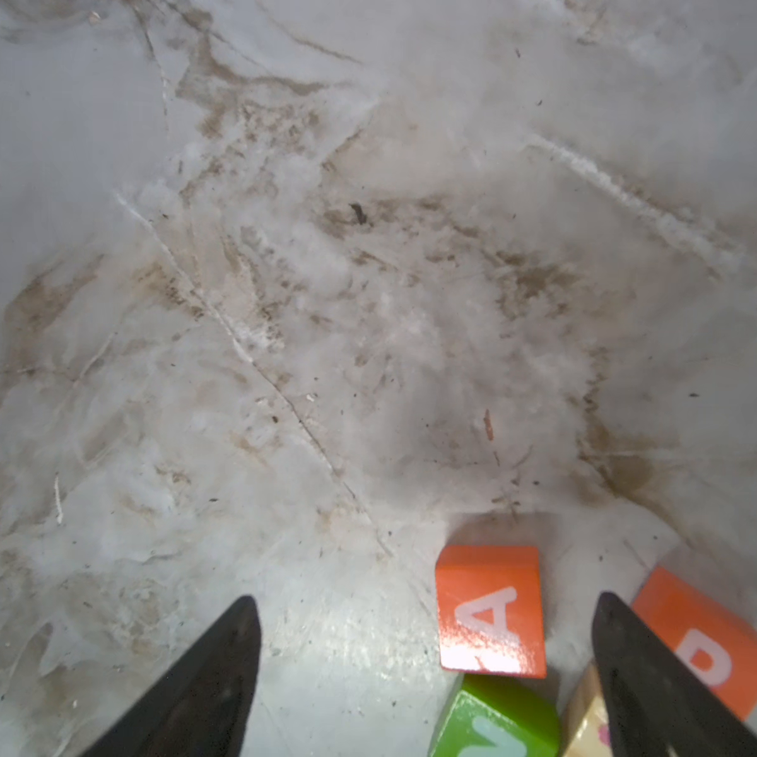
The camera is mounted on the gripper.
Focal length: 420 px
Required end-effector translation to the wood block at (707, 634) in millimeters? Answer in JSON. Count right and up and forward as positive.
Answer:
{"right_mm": 71, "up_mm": -15, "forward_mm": 7}
